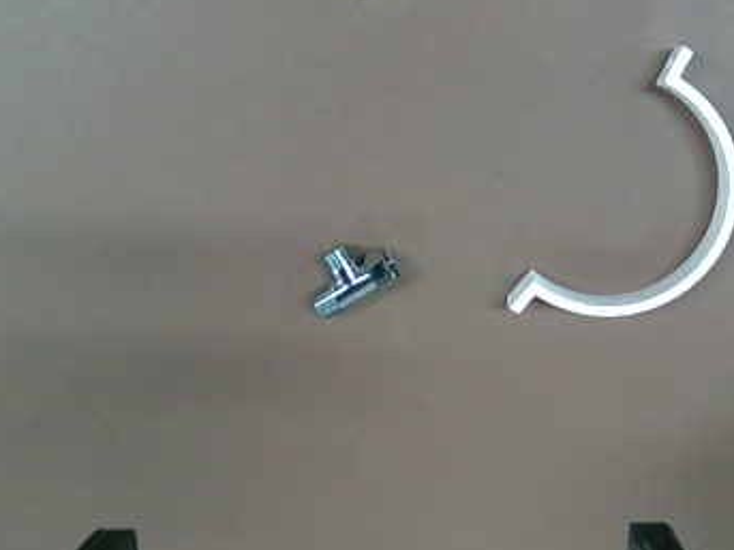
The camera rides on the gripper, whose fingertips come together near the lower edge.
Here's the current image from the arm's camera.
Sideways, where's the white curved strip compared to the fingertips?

Right: 5 in

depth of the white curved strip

About 21 in

